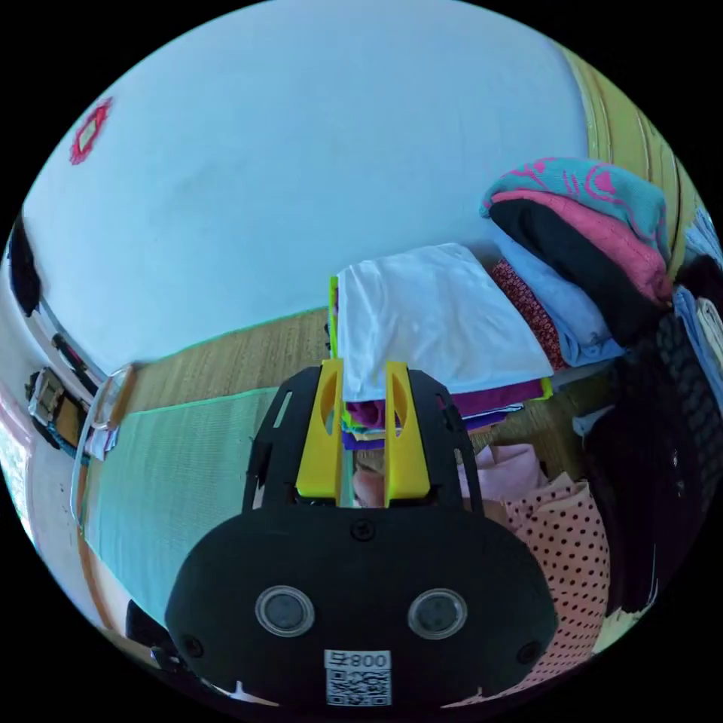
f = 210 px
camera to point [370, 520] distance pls Somewhere near 1.9 in.
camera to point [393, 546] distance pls Somewhere near 1.6 in.
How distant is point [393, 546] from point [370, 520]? Around 0.4 in, point to point.
